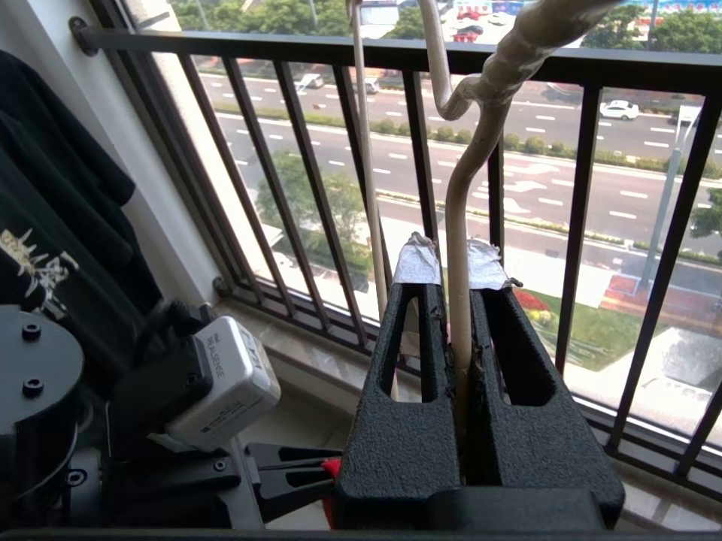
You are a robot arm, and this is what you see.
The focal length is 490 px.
Could you estimate how far point (678,443) is from the camera?
roughly 85.4 cm
I want to know how far point (250,268) is from the camera.
roughly 148.8 cm
What distance separates point (678,443) from point (250,268)?
roughly 116.5 cm
From the camera's viewpoint, is point (268,155) closer in than point (434,149)? True or false?
false
Distance of point (458,135) from the lens?
roughly 76.7 cm
Depth estimate for point (615,125), please.
roughly 60.2 cm
Looking at this photo, what's the depth of point (406,72)?
roughly 73.4 cm
